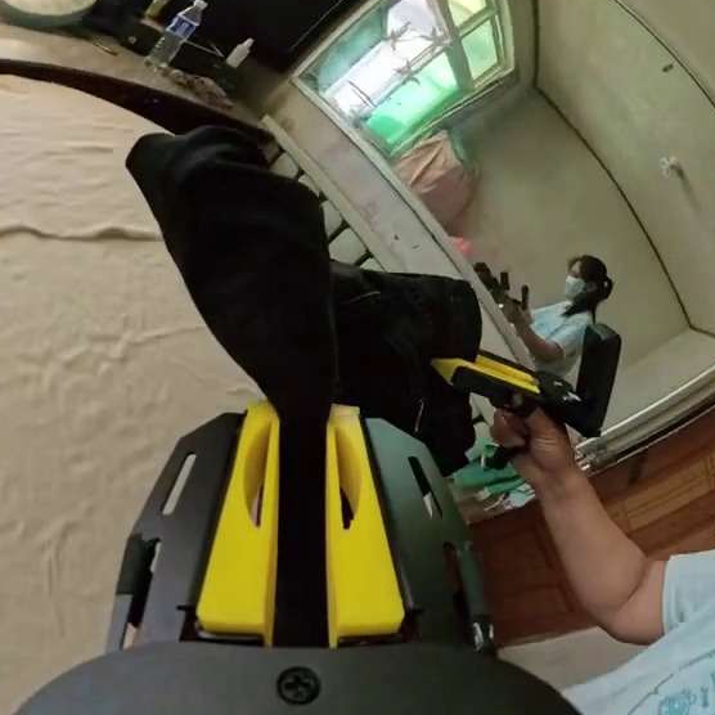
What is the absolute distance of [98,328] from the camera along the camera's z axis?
1.237ft

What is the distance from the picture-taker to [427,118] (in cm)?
335.9

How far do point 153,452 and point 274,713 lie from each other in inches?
15.40

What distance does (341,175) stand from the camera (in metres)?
1.402

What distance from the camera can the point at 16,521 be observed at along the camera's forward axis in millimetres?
199

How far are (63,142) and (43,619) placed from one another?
30.38 inches

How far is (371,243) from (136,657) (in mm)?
1426

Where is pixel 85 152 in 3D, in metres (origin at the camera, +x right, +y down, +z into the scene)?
(-0.498, -0.421, 0.513)

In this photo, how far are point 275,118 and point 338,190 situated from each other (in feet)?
1.648

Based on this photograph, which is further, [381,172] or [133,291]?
[381,172]

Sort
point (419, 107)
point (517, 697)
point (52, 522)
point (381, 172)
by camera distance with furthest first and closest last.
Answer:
point (419, 107) > point (381, 172) > point (52, 522) > point (517, 697)

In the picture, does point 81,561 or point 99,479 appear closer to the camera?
point 81,561

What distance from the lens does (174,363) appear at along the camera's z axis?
0.445 meters

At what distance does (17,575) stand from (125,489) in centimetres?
14.3

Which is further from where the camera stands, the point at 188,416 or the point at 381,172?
the point at 381,172

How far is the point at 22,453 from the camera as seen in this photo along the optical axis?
9.26 inches

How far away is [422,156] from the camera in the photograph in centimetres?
344.7

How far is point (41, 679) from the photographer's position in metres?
0.136

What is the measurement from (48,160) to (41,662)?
72.3 cm

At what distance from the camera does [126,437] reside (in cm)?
33.6

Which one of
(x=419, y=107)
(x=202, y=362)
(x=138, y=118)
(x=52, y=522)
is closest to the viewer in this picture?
(x=52, y=522)

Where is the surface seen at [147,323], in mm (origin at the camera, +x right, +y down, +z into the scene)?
(-286, -54, 444)

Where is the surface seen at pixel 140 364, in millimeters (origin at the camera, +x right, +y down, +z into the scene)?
(-270, 3, 402)
